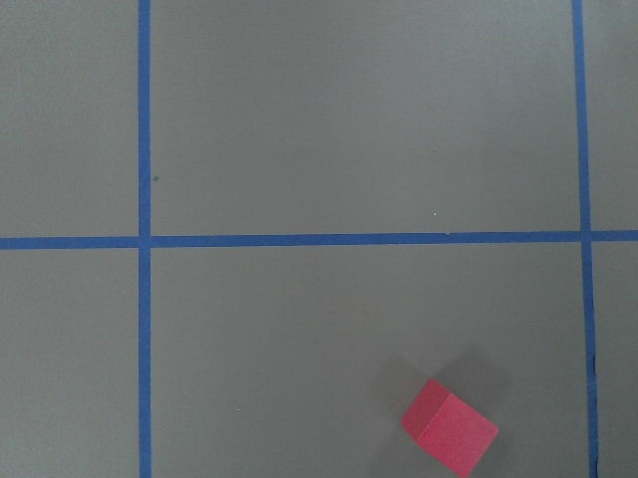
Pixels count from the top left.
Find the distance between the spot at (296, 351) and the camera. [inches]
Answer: Roughly 16.1 in.
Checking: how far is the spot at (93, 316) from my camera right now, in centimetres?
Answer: Roughly 39.7 cm.
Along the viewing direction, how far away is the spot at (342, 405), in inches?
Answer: Roughly 16.2 in.
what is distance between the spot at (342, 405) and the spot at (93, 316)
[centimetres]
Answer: Roughly 23.0 cm.
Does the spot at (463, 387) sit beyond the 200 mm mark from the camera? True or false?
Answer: True.
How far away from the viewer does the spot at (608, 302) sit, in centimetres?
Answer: Roughly 43.4 cm.
